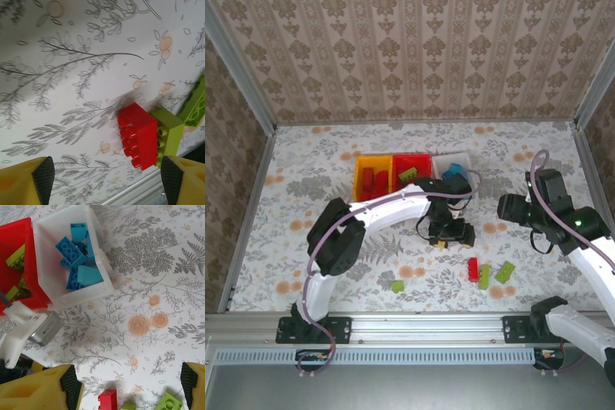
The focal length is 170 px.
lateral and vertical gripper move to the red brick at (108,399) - Left: 0.030 meters and down: 0.176 meters.
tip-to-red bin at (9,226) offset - Left: 0.237 meters, up: 0.079 meters and forward: 0.308 meters.
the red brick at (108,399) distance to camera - 0.267 meters.
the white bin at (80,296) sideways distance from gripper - Left: 0.085 meters.
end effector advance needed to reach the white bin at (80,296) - 0.222 meters.
